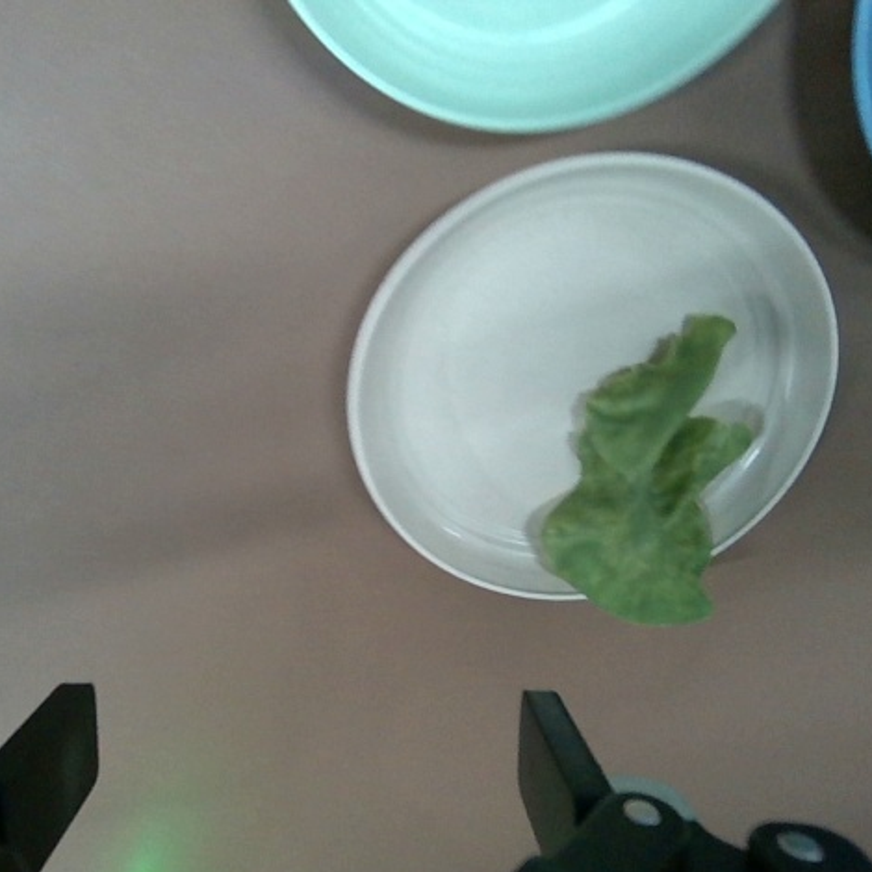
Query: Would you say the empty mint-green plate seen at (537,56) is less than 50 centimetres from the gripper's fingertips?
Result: yes
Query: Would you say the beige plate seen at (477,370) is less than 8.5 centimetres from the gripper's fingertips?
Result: no
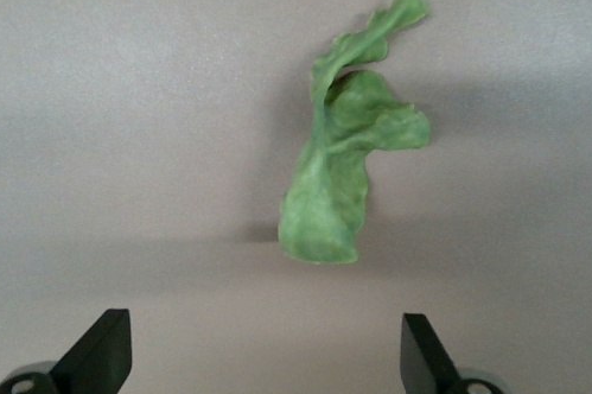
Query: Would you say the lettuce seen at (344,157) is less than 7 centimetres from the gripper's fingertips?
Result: no
